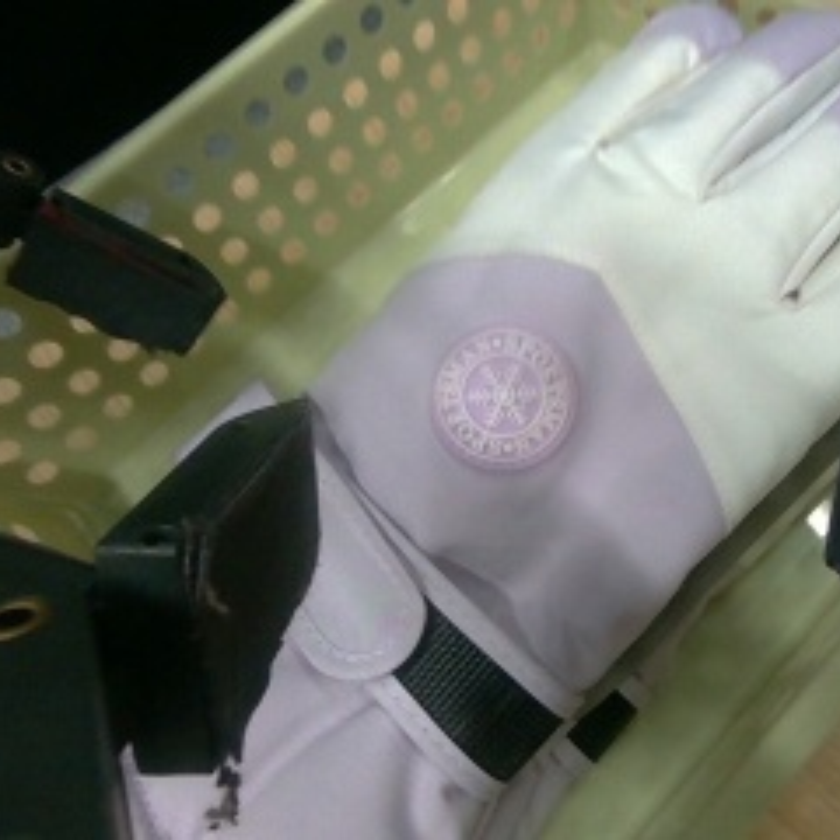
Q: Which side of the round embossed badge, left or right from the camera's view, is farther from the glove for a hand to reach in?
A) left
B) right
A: A
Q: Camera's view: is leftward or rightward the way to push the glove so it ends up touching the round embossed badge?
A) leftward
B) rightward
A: A
